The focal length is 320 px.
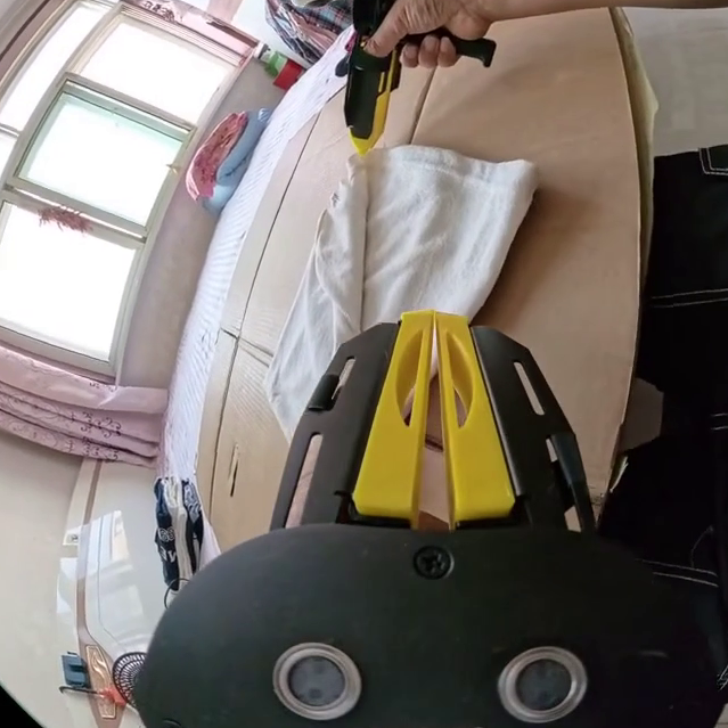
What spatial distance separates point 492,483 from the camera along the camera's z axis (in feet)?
0.220

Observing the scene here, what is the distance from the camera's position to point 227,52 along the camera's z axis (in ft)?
6.897

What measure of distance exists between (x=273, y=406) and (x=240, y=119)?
96.84 inches

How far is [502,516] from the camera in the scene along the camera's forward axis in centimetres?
6.2

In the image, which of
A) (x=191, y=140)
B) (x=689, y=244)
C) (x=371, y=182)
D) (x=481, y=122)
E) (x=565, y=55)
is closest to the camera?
(x=689, y=244)

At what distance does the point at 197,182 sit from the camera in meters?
1.932

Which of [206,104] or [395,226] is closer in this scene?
[395,226]

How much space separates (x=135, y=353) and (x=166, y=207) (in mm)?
1217

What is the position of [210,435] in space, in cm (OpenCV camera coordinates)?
(-49.4, 23.7, 97.6)

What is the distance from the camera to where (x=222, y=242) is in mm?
1764

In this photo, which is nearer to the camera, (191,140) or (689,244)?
(689,244)

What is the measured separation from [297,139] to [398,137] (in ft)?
2.333

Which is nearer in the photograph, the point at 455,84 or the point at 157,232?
the point at 455,84

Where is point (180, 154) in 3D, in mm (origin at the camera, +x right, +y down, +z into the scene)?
(-1745, -1757, 2255)

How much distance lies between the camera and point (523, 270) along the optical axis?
223 mm

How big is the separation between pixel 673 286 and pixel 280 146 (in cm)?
154.7

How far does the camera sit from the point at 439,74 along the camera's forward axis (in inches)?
14.28

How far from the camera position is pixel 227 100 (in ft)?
7.225

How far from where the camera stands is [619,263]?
0.160 metres

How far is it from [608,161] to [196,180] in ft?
8.299

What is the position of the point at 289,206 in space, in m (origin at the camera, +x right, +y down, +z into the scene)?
(-0.204, -0.396, 0.760)

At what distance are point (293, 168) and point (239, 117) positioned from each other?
179.4 centimetres

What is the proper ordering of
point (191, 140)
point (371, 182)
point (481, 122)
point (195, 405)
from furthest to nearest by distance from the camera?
point (191, 140) → point (195, 405) → point (371, 182) → point (481, 122)
